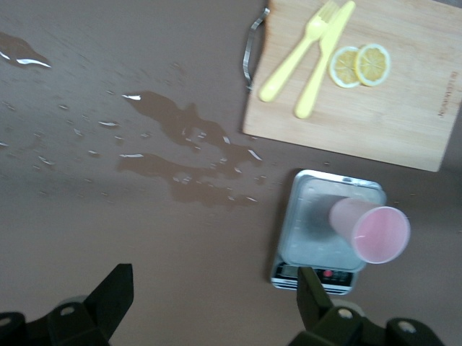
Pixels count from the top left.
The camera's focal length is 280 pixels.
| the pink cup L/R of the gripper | right |
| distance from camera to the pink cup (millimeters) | 354 |
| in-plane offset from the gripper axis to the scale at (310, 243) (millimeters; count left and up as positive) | -130, -66 |
